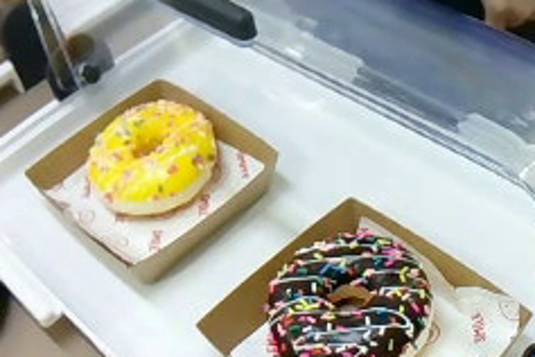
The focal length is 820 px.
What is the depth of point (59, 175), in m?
0.579
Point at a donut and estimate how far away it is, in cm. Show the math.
Position in the image: (346, 308)
Endpoints: (269, 314), (431, 301)
Size in pixels = √((431 - 269)² + (314 - 301)²) = 163 px
Physical size ≈ 9.0 cm
Depth = focal length · physical size / size in pixels = 820 · 9.0 / 163 = 45.3 cm
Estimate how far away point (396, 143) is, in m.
0.583
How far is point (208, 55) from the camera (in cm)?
68.0
